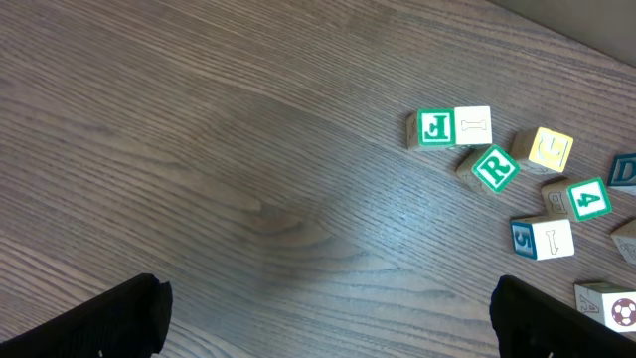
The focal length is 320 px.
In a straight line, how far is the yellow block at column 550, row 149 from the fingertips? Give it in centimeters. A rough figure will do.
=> Around 25 cm.
